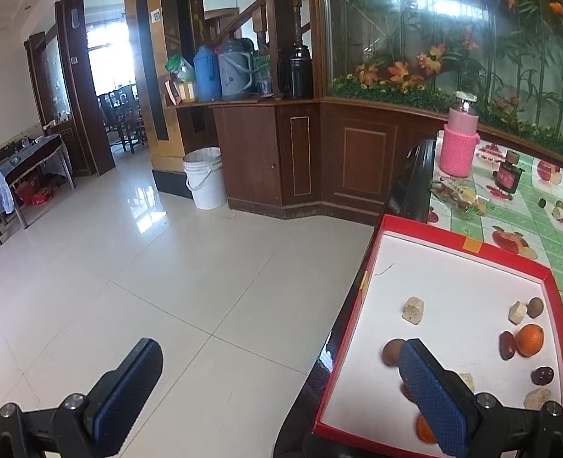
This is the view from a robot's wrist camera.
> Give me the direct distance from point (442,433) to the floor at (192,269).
Approx. 4.8 feet
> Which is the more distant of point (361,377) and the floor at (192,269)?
The floor at (192,269)
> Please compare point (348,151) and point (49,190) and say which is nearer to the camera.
Point (348,151)
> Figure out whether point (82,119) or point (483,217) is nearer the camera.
Point (483,217)
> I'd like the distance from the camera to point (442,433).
Approx. 0.2 feet
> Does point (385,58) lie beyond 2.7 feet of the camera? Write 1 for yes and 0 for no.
1
